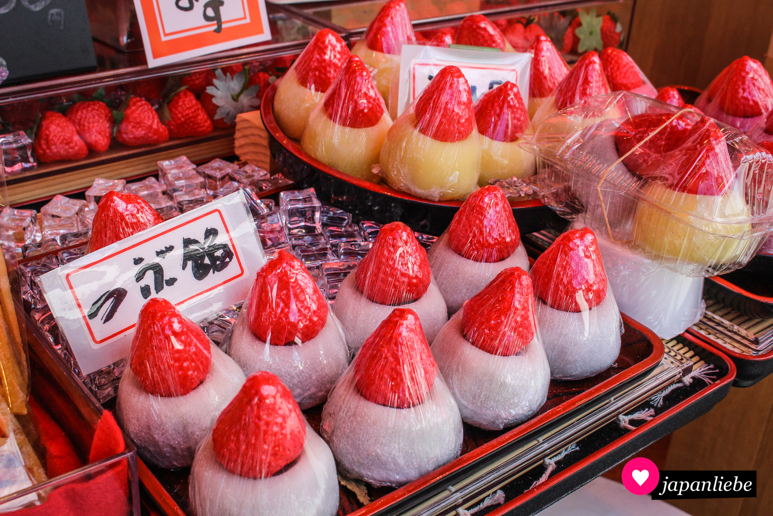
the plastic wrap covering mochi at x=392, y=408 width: 2 inches
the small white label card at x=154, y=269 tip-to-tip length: 4 inches
